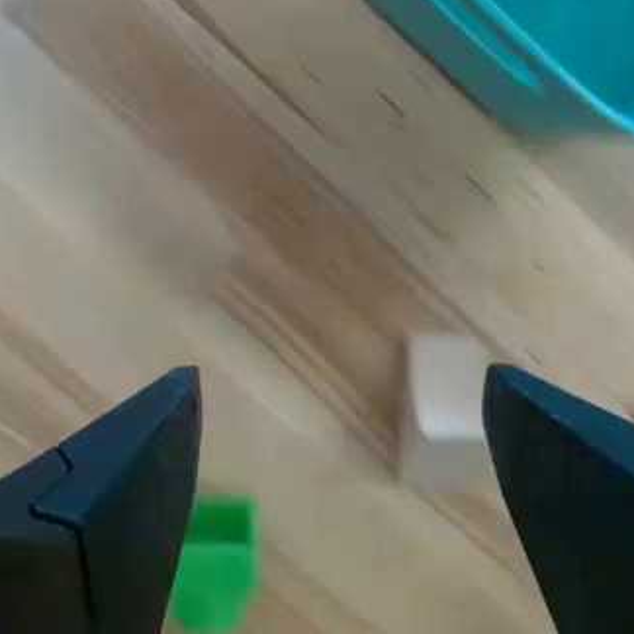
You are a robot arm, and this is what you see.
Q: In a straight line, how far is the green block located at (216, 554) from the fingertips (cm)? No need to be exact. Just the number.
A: 12
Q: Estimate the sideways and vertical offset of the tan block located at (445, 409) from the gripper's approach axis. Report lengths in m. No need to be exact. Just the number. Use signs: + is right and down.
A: 0.04, 0.06
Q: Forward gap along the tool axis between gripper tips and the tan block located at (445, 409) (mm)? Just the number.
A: 96
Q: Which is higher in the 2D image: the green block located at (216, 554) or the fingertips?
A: the fingertips
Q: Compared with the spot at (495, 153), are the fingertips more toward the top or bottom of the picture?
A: bottom
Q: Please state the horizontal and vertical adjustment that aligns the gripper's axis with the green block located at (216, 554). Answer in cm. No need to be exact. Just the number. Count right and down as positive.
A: -3, 10
